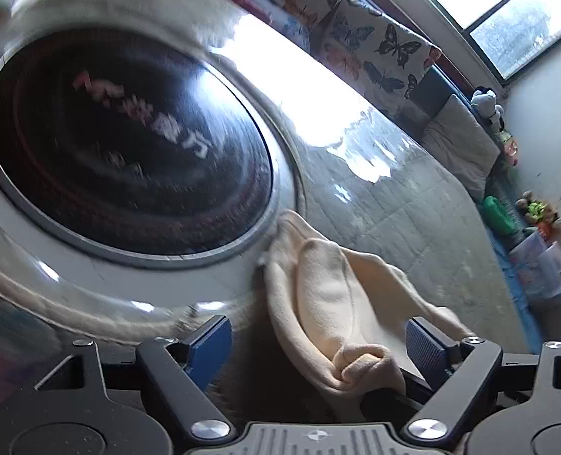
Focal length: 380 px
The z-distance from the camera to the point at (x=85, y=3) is 27.0 cm.
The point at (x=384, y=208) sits 40.7 cm from the camera.
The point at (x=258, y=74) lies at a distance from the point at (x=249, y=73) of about 1.5 cm.
